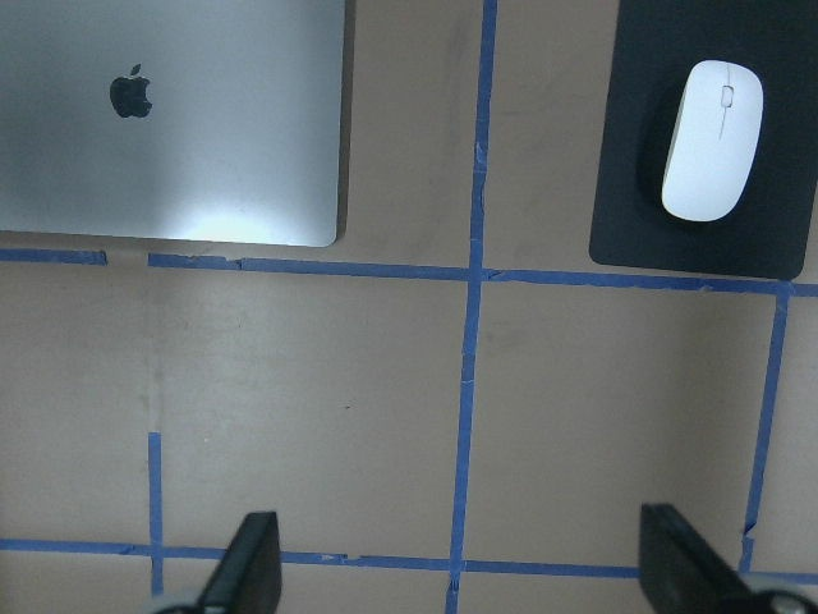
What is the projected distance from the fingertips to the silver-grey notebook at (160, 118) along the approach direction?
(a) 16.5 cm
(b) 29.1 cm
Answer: (b) 29.1 cm
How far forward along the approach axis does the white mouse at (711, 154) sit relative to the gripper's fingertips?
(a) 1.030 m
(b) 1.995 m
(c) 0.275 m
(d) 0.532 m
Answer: (c) 0.275 m
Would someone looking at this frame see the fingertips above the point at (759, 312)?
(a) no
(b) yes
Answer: (a) no
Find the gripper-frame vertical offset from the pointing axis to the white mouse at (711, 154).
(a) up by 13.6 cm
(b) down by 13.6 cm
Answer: (a) up by 13.6 cm
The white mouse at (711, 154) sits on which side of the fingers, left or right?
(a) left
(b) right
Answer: (b) right
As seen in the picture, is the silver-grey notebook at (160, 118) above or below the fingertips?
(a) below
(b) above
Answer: (b) above
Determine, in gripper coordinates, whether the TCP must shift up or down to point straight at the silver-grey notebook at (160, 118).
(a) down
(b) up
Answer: (b) up
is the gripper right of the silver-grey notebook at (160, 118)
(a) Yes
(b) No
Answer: (a) Yes
